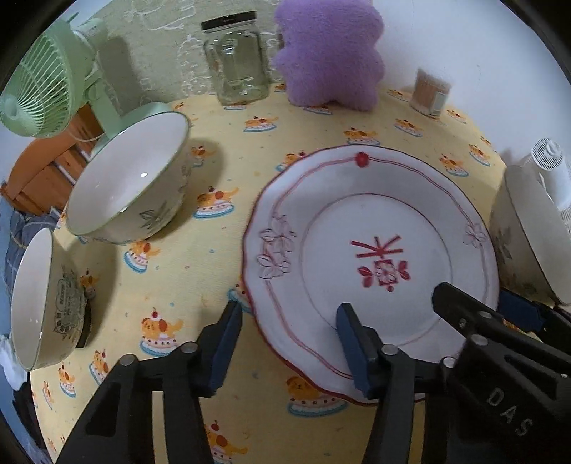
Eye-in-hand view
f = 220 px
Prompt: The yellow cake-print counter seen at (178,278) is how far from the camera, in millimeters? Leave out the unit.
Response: 150

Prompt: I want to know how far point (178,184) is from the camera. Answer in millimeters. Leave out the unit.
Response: 128

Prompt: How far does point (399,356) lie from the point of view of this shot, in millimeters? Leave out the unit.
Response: 68

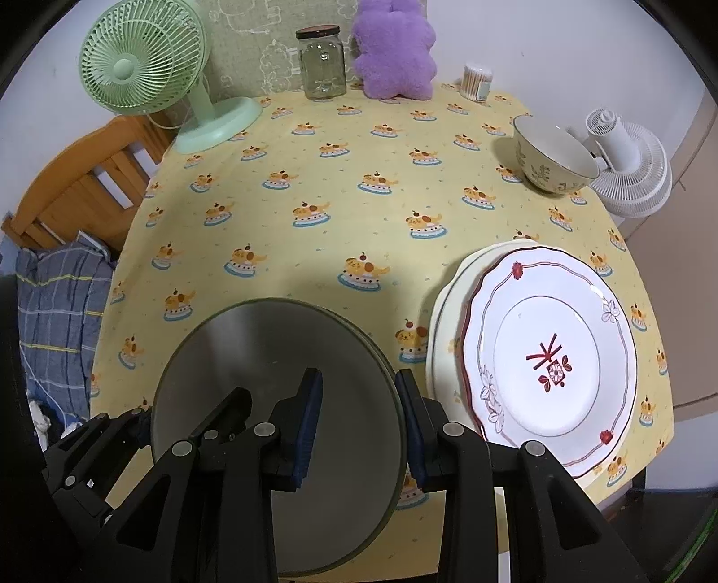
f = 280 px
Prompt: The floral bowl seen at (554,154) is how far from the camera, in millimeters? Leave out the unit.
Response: 264

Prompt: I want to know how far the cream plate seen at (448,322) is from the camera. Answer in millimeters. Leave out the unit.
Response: 176

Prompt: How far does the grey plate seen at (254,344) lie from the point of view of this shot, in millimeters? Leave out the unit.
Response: 136

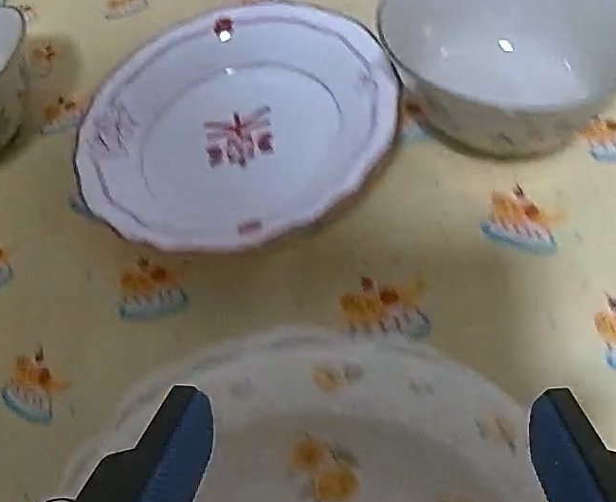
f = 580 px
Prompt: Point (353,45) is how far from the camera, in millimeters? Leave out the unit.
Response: 312

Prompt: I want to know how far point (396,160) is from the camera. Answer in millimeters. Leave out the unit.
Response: 301

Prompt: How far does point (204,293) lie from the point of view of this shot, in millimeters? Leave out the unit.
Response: 281

